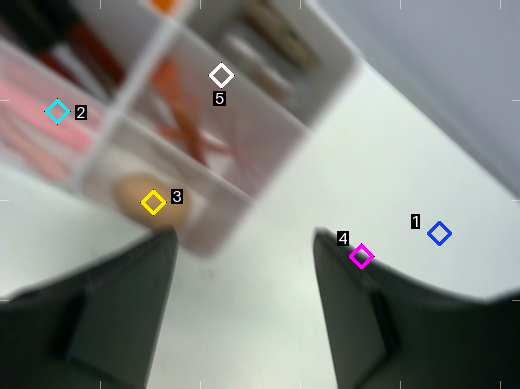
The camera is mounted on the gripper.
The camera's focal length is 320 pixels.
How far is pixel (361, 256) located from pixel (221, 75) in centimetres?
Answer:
12.9
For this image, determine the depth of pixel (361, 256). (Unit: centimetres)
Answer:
10.7
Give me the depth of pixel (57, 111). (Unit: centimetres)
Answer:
22.6
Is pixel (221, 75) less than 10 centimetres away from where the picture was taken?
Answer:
No.
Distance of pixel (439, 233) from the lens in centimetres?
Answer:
41.1
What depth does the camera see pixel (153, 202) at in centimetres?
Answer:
22.7
